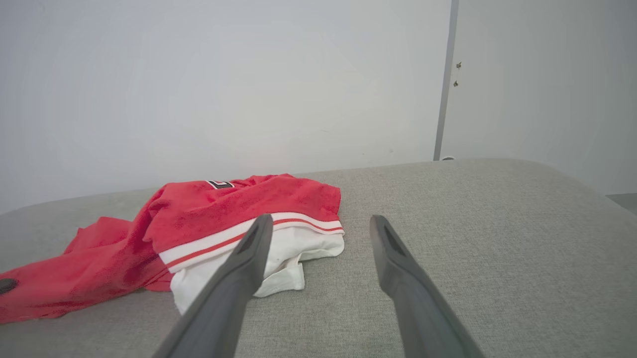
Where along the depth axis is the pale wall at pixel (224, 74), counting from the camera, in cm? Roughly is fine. Around 49 centimetres.
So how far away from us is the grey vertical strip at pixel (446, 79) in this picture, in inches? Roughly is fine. Around 19 inches.
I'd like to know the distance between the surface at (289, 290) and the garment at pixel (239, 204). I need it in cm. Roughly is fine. Around 8 centimetres.
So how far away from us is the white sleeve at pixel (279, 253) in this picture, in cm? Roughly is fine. Around 20 centimetres.
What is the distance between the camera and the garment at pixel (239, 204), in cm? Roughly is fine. Around 21 centimetres.
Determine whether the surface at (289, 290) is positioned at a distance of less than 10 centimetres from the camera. No.
